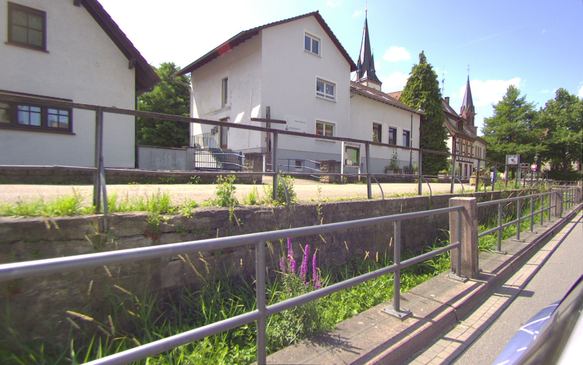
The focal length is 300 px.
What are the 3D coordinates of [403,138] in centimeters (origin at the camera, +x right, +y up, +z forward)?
(1071, 360, 2785)

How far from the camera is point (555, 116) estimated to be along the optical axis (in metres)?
47.5

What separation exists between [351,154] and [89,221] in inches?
487

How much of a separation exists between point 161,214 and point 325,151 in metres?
17.9

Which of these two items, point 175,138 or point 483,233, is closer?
point 483,233

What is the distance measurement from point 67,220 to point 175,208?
0.94 meters

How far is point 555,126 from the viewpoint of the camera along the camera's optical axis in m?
47.3

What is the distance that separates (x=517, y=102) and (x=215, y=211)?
201 ft

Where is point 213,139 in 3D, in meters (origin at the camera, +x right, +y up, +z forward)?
(-5.08, 2.59, 20.72)

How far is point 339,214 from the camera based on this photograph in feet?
14.6

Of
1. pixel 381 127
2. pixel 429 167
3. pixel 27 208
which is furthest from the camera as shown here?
pixel 429 167

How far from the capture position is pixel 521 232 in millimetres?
7839

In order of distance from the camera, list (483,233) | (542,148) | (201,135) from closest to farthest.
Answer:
(483,233), (201,135), (542,148)

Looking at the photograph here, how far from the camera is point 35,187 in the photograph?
200 inches

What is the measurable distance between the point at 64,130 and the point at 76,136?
37cm

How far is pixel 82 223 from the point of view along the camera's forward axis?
246 cm

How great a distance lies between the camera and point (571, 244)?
281 inches

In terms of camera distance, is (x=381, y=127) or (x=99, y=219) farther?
(x=381, y=127)

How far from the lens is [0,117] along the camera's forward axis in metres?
9.51

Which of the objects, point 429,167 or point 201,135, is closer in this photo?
point 201,135

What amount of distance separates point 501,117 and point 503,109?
142 centimetres

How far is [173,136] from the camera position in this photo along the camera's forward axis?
31034 millimetres

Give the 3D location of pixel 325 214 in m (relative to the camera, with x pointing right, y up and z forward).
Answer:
(0.54, -0.48, 4.24)
